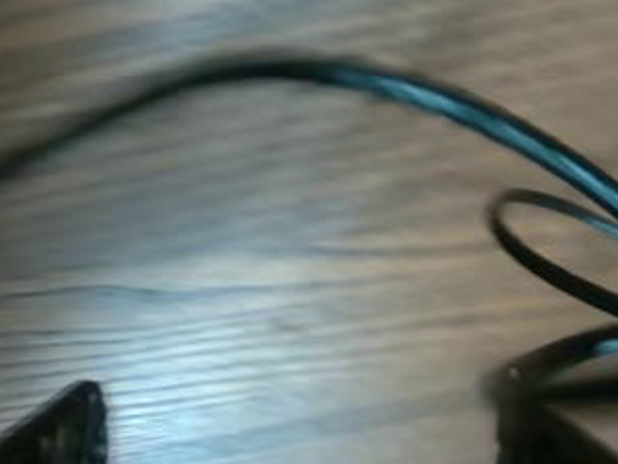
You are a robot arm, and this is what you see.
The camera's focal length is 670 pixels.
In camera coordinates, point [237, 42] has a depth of one hundred ninety-three millimetres.
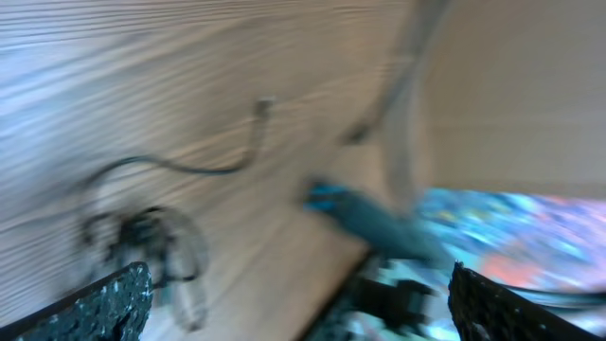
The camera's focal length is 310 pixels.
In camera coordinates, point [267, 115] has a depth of four hundred thirty-seven millimetres.
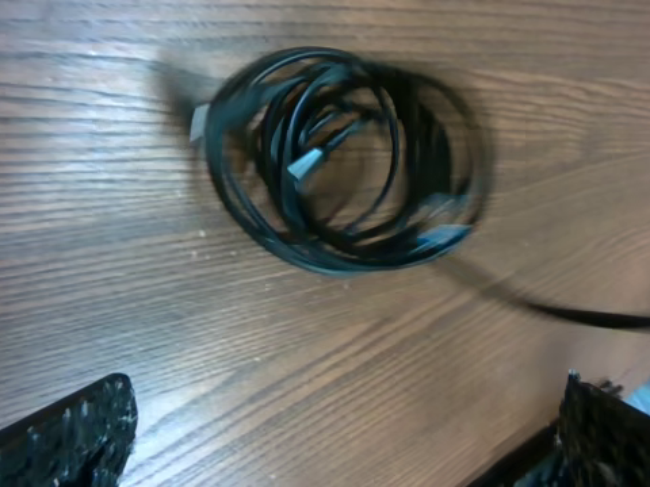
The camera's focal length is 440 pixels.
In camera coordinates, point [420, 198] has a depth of two hundred ninety-six millimetres.
